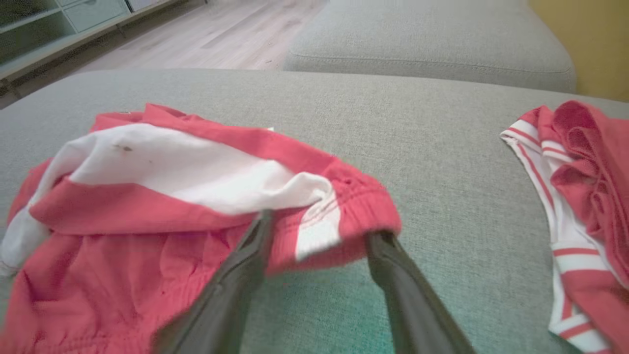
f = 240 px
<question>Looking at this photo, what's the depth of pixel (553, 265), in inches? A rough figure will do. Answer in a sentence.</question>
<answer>The depth of pixel (553, 265) is 5 in.</answer>
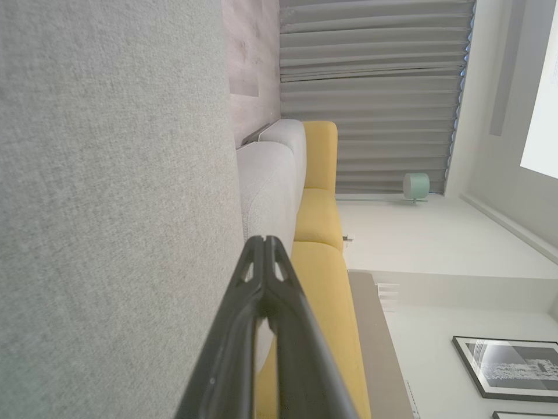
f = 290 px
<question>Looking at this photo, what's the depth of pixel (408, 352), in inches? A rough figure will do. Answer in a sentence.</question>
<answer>The depth of pixel (408, 352) is 67 in.</answer>
